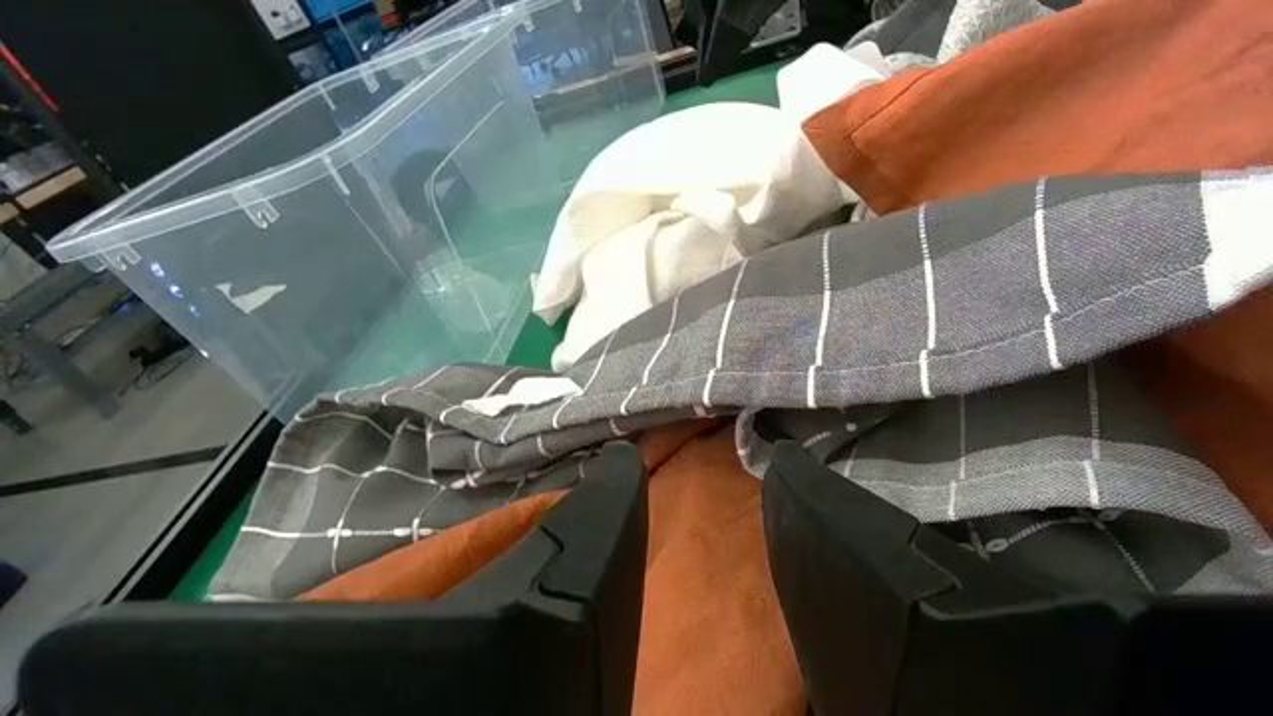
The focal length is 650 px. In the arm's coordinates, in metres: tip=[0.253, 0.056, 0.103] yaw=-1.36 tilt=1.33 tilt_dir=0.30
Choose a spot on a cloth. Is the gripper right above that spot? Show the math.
Cloth: at (719, 667)
Where the gripper would land: (772, 638)
Error right in the image ~ -0.012 m
Error up in the image ~ -0.004 m
Image right, in the arm's axes = (cos(yaw), sin(yaw)) = (cos(-1.36), sin(-1.36)) = (0.209, -0.978)
Image up, in the arm's axes = (-sin(yaw), cos(yaw)) = (0.978, 0.209)
Move = error right * image right + error up * image up = -0.012 * (0.209, -0.978) + (-0.004) * (0.978, 0.209) = (-0.006, 0.011) m
Goal = tip + move = (0.253, 0.056) + (-0.006, 0.011) = (0.247, 0.067) m
Length of the move = sqrt((-0.006)**2 + 0.011**2) = 0.013 m
Lined up (within 0.02 m)? 0.013 < 0.02, so yes
